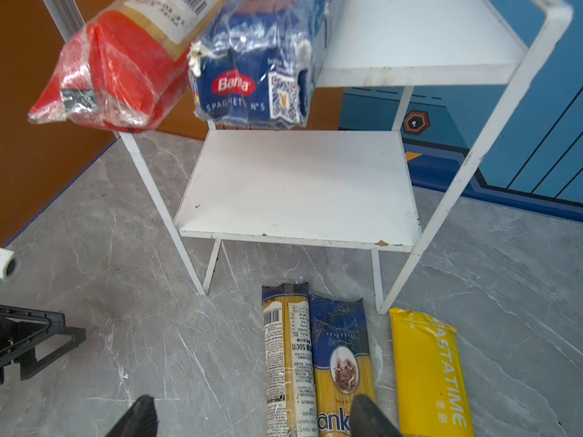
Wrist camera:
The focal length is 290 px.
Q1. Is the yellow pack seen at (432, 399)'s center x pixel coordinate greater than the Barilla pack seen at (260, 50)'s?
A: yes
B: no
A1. A

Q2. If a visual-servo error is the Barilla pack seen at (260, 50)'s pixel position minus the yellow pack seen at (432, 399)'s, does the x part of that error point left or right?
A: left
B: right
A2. A

